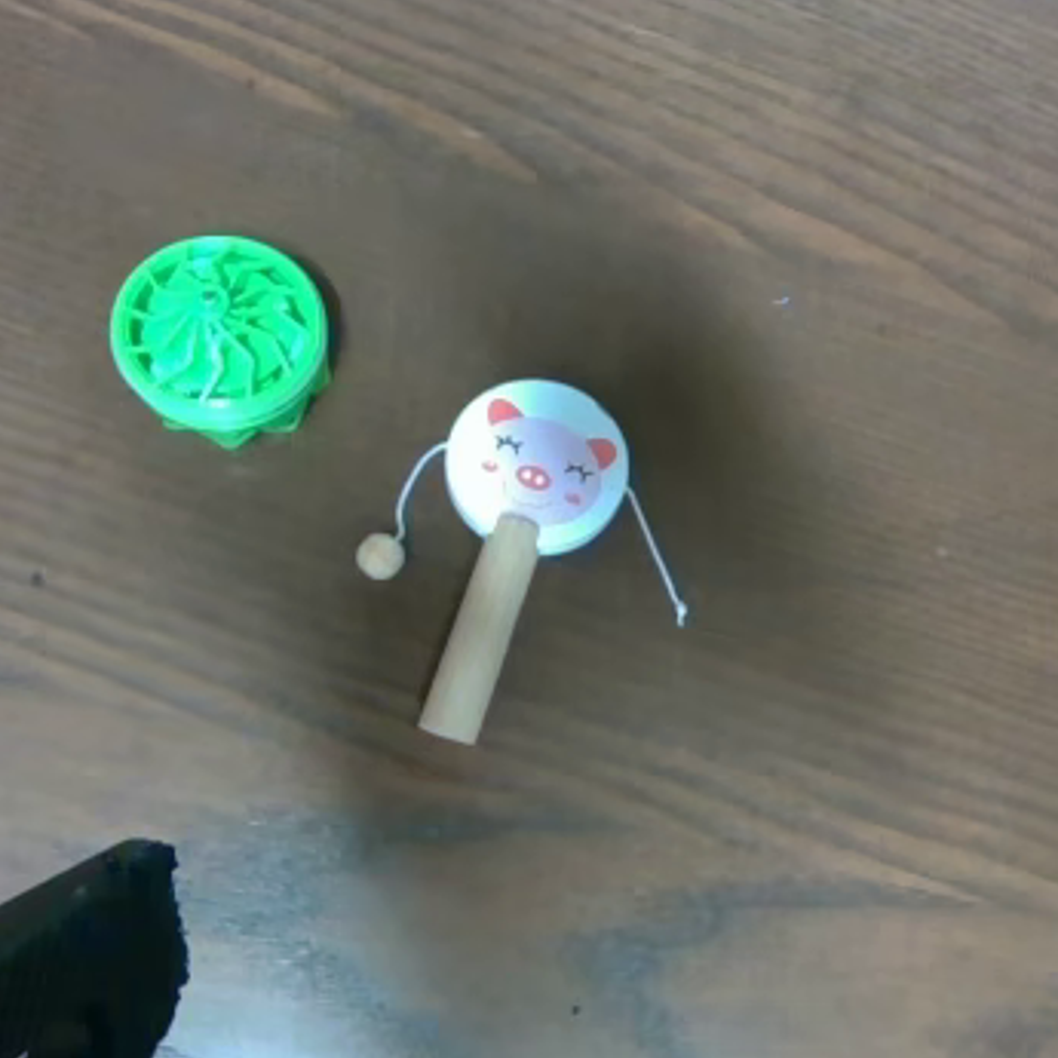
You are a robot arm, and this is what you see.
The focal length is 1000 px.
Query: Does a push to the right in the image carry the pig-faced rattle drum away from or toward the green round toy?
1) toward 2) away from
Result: 2
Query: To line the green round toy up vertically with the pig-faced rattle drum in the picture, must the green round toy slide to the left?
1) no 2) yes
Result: 1
